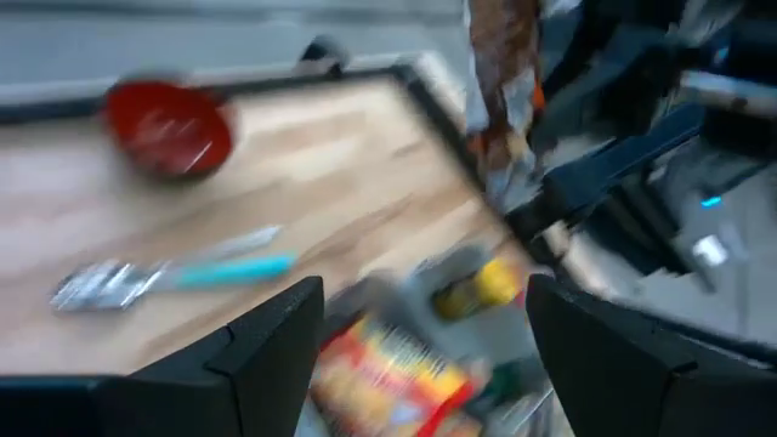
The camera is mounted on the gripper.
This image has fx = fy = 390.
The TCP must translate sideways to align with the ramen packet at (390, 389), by 1.2 cm left.
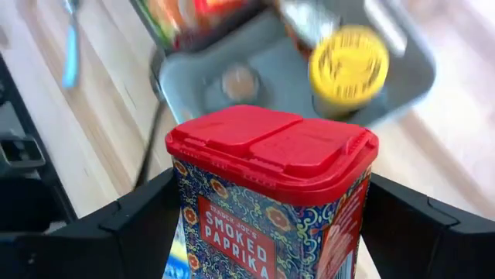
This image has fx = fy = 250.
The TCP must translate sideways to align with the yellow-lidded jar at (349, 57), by 5.7 cm right.
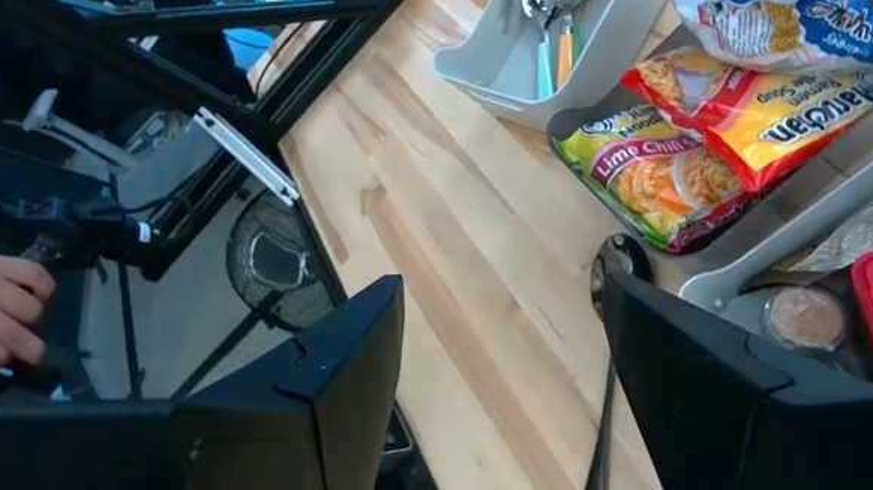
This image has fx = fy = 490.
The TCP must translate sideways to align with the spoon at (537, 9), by 5.7 cm right.
